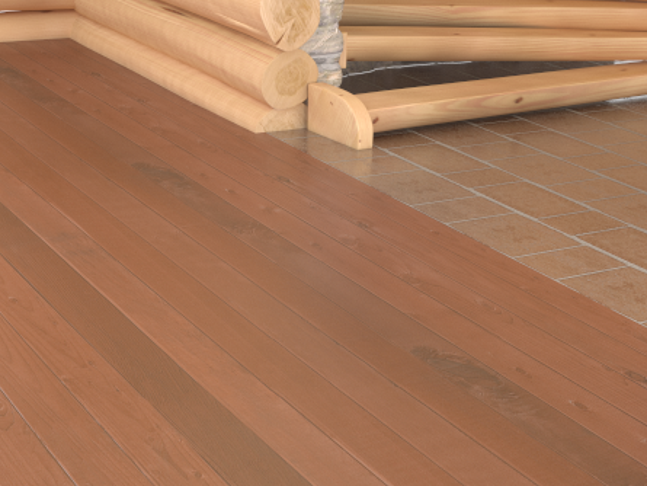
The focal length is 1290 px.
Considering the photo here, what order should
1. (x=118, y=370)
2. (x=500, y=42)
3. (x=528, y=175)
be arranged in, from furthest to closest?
(x=500, y=42) → (x=528, y=175) → (x=118, y=370)

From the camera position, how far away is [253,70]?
24.5 ft

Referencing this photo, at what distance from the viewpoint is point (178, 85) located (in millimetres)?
8299

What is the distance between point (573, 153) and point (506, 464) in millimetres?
3758

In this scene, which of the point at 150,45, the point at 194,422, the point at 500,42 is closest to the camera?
the point at 194,422

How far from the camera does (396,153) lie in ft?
23.5

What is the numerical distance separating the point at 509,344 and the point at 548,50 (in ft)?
13.3

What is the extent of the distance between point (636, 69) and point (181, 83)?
300cm

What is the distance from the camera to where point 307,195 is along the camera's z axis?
251 inches

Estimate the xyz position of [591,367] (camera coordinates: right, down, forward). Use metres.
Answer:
(0.95, 0.44, 4.51)

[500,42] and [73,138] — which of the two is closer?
[73,138]

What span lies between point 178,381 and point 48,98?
4185 mm

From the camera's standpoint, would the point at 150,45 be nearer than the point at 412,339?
No

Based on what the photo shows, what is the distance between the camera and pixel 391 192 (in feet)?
21.2

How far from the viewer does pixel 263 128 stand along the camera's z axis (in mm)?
7500

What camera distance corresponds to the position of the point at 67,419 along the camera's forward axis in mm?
4049

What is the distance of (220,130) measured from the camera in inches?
296

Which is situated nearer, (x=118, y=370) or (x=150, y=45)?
(x=118, y=370)

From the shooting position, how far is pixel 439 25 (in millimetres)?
8546

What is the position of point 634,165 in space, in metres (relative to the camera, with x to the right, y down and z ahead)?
(1.72, -0.43, 7.10)

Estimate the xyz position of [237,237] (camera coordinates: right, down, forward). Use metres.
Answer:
(-0.38, -0.02, 5.74)

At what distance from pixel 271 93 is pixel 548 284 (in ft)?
8.68

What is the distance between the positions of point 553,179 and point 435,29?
6.09ft
